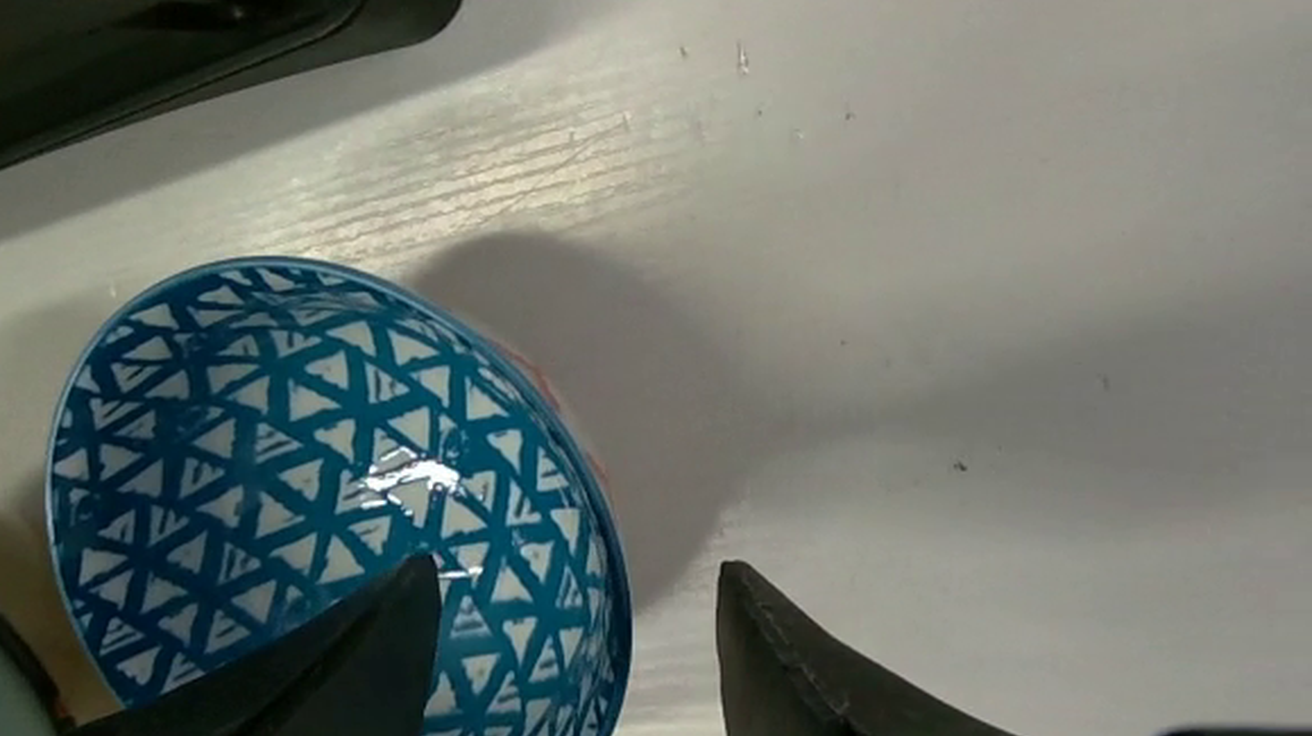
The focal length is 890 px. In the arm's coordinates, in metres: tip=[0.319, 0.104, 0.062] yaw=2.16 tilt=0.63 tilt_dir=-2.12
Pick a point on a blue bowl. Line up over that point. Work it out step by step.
Blue bowl: at (277, 429)
Spot straight below the gripper: (654, 482)
Offset right in the picture ~ -0.077 m
Offset up in the picture ~ 0.013 m
Picture right, in the arm's axes = (cos(yaw), sin(yaw)) = (cos(2.16), sin(2.16)) = (-0.556, 0.831)
Picture up, in the arm's axes = (-sin(yaw), cos(yaw)) = (-0.831, -0.556)
Move = offset right * picture right + offset up * picture up = -0.077 * (-0.556, 0.831) + 0.013 * (-0.831, -0.556) = (0.032, -0.071) m
Target = tip + move = (0.319, 0.104) + (0.032, -0.071) = (0.351, 0.033) m
Distance to move = sqrt(0.032**2 + (-0.071)**2) = 0.078 m
Lined up already (within 0.02 m)? 0.078 >= 0.02, so no
